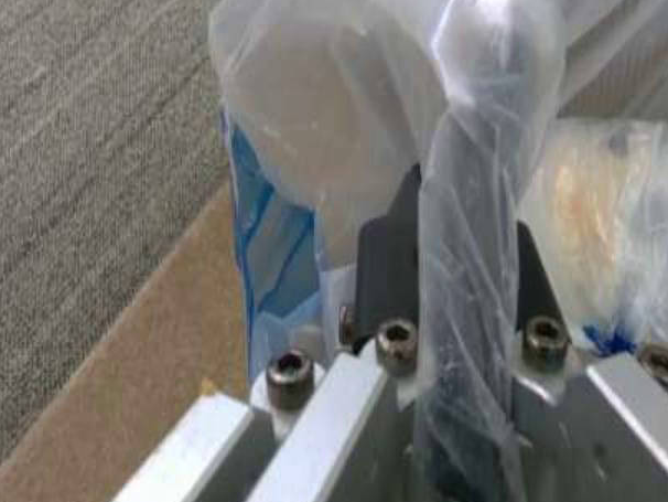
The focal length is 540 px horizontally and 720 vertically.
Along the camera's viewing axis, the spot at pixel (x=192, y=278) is 49.8cm out.
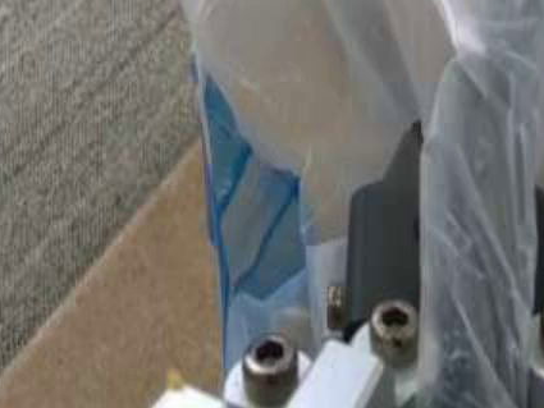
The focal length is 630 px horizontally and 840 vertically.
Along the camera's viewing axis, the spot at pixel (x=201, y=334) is 49.7cm out.
